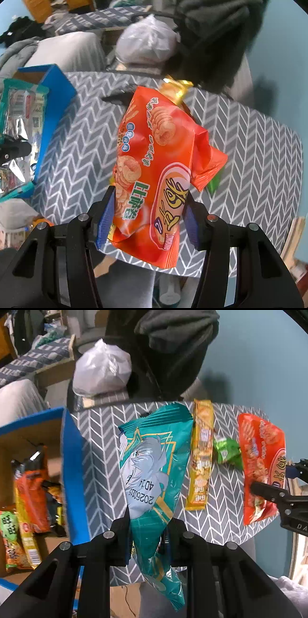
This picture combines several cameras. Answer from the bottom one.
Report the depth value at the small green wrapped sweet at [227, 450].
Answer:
Maybe 10.5 in.
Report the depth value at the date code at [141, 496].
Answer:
Maybe 3.3 in.
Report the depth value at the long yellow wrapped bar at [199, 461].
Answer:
Maybe 10.3 in.
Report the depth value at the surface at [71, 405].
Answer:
Maybe 20.7 in.
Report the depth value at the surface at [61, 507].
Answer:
Maybe 6.7 in.
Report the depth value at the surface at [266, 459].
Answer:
Maybe 5.7 in.
